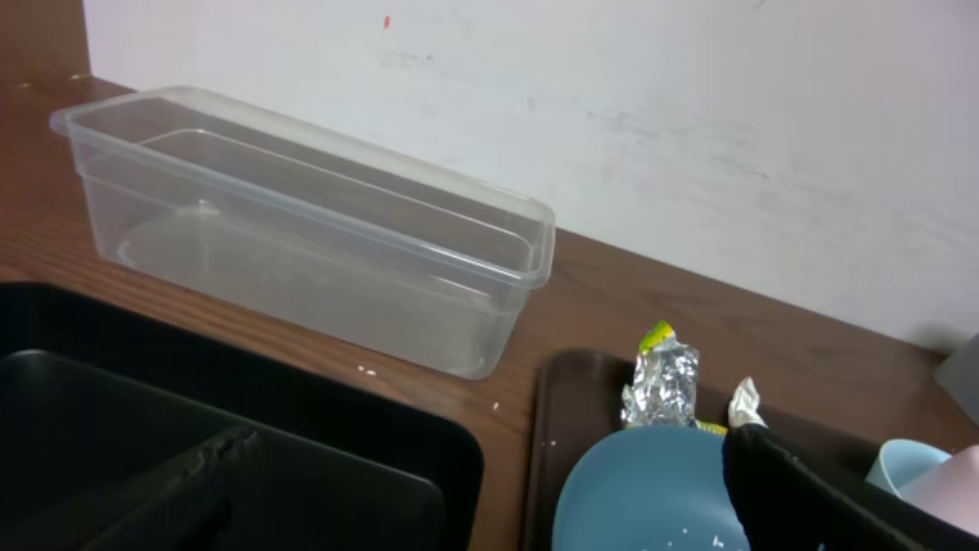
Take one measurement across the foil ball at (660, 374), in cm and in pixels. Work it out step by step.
Real size ≈ 4.5 cm
Edges: (634, 374), (696, 374)
Apparent size = 696 - 634 = 62 px
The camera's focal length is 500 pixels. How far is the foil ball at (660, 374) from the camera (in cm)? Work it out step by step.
Distance from the camera = focal length * real size / apparent size = 500 * 4.5 / 62 = 36.3 cm
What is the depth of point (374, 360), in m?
0.345
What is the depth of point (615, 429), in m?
0.354
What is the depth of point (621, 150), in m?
0.574
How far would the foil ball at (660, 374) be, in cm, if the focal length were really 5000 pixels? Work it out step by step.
Distance from the camera = focal length * real size / apparent size = 5000 * 4.5 / 62 = 362.9 cm
